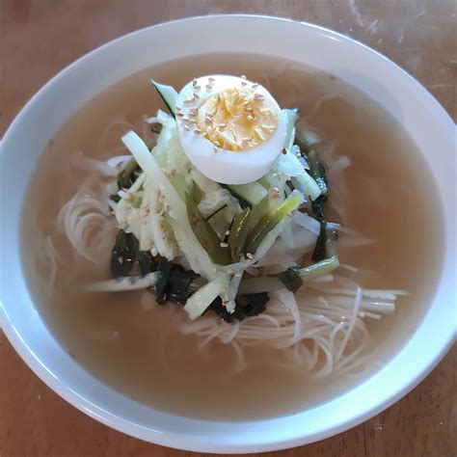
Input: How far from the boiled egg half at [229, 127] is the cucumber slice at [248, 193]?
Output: about 0.028 m
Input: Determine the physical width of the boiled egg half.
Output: about 0.042 m
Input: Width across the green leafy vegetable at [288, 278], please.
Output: about 0.010 m
